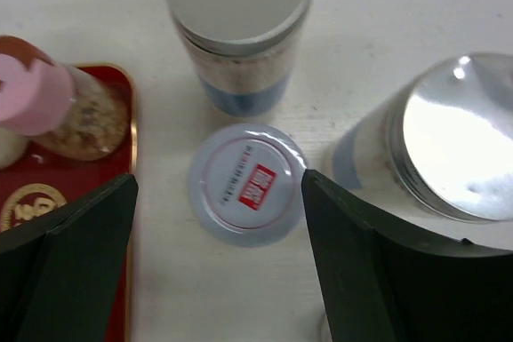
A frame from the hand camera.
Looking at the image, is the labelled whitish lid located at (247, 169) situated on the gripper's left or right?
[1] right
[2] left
1
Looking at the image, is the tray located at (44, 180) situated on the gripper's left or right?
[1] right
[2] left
2
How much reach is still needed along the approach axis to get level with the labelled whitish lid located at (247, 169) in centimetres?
1.8 centimetres
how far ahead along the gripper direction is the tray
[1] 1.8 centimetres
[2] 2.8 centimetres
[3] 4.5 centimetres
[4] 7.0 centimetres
4
